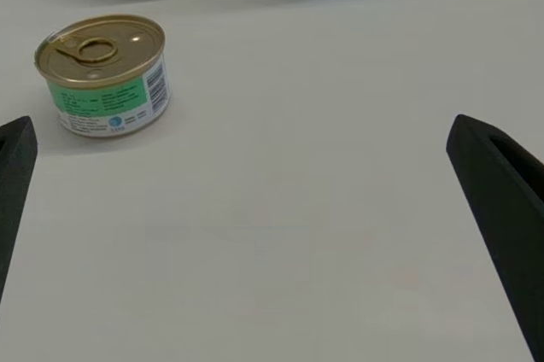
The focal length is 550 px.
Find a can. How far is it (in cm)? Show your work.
Position in the image: (99, 58)
Edges: (49, 88), (164, 65)
Span in the image = √((164 - 49)² + (88 - 65)²) = 117 px
Real span ≈ 5.9 cm
Depth = focal length · real span / span in the image = 550 · 5.9 / 117 = 27.7 cm
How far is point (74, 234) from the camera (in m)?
0.244
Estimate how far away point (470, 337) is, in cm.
19.0
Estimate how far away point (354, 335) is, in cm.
19.5
